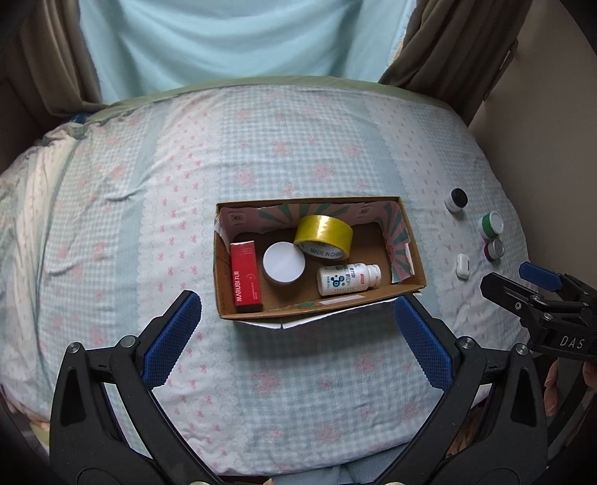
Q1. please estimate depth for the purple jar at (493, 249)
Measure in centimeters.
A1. 44.6 cm.

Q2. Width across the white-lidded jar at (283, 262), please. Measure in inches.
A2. 2.7 in.

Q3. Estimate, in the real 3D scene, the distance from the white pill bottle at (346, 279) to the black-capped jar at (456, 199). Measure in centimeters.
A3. 36.8 cm.

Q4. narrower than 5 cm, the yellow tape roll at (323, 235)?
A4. No.

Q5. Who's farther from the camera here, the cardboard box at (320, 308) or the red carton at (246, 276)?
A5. The red carton.

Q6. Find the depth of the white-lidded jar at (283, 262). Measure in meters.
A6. 0.370 m.

